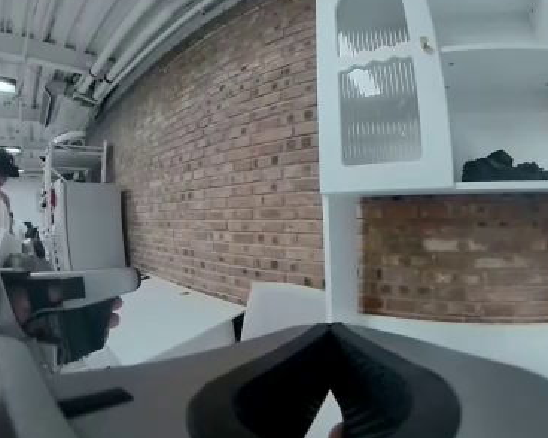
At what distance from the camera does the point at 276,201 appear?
100.5 centimeters
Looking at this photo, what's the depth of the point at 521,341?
37.5 centimeters
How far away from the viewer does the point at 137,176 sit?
184.7 centimeters
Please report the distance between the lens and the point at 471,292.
55.6 centimeters
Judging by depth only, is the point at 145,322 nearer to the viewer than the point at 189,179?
yes
